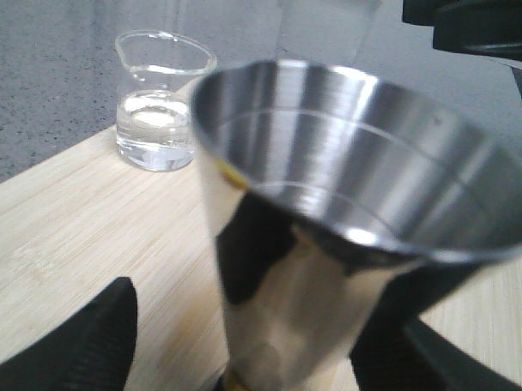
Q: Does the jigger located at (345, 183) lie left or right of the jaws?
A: right
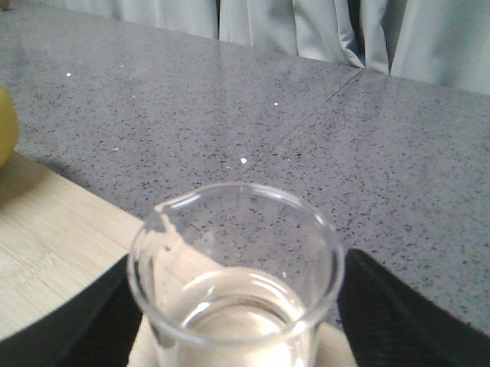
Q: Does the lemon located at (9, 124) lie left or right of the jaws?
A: left
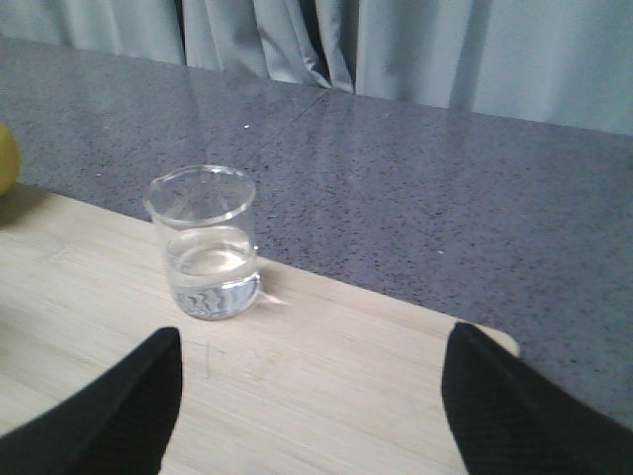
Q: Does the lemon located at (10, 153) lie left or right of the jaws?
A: left
